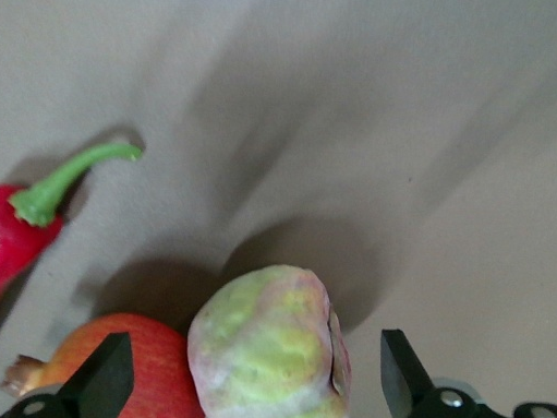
Suppose a fan blew on the red-orange fruit at (x=141, y=380) from the side that faces the centre of the picture. Which way would it get pushed, right or left? -> left
After rotating the picture half a turn, is the red-orange fruit at (x=141, y=380) on the right or left of the yellow-green fruit at (x=266, y=358)? -> right
